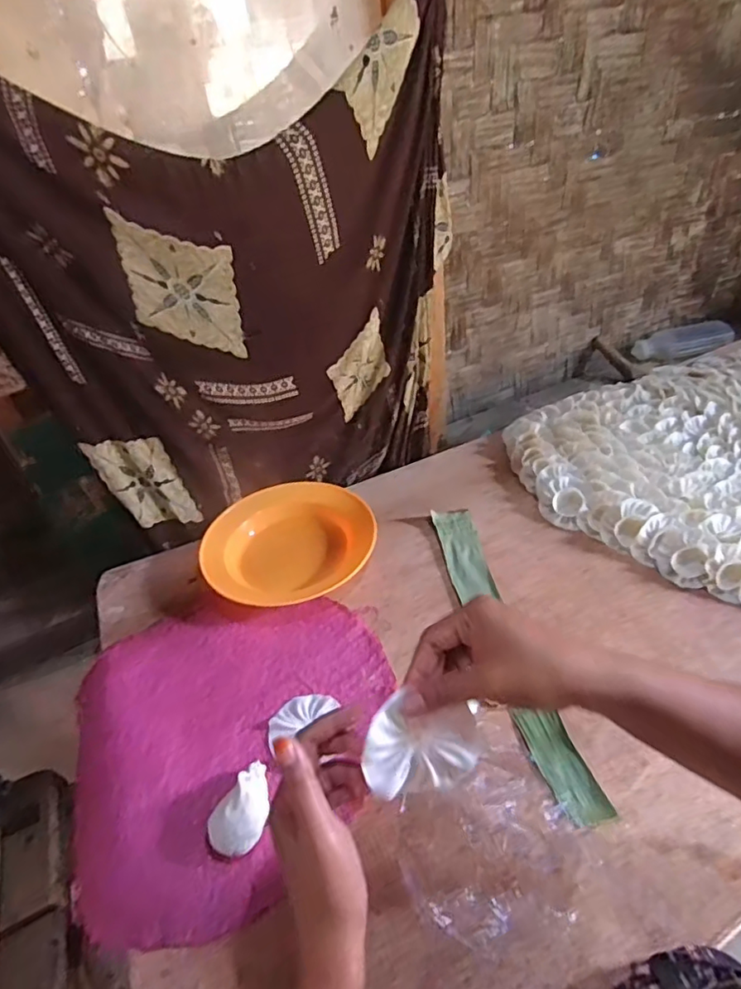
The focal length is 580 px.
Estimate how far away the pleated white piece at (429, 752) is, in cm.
37.6
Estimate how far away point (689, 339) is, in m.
1.220
